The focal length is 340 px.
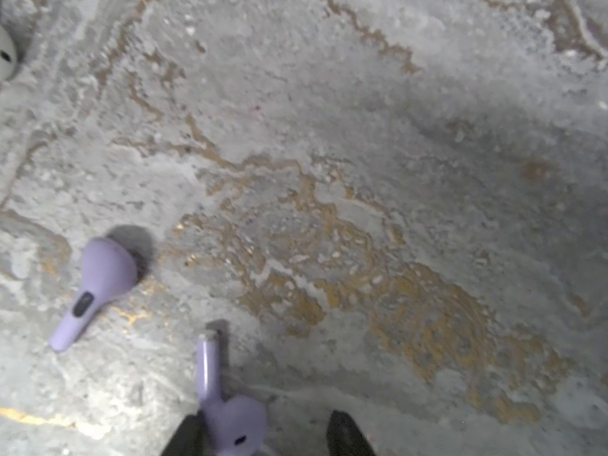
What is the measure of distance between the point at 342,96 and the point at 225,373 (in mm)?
84

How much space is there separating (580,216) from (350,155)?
70 millimetres

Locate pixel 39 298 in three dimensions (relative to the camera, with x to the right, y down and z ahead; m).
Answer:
(-0.077, 0.019, 0.092)

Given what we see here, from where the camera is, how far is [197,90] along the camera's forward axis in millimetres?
100

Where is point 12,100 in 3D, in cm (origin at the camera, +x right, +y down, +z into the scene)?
(-8.6, -3.5, 9.4)

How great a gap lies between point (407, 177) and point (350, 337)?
0.05 m

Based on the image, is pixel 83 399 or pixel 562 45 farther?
pixel 562 45

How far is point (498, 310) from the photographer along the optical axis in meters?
0.11

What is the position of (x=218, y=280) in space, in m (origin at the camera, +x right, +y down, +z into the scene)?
(-0.026, 0.015, 0.098)

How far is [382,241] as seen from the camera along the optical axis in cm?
10.4

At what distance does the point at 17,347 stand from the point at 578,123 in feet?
0.58

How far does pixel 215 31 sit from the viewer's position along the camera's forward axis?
0.10 m

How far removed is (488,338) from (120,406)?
0.11 m

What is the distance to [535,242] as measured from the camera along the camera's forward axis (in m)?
0.11

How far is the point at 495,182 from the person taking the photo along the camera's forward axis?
10.9 cm

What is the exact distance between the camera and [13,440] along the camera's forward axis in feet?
0.29

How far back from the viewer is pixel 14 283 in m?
0.09

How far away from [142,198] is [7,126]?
45 millimetres

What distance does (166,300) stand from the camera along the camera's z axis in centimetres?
9.6
